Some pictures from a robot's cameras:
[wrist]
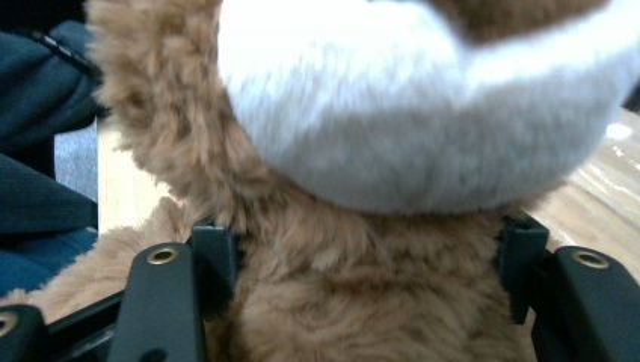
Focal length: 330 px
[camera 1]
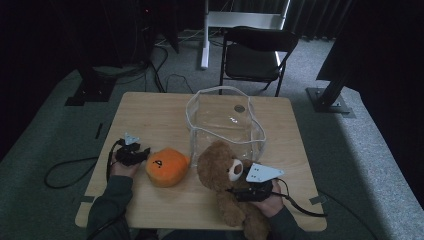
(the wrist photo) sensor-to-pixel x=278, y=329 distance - 7.0 cm.
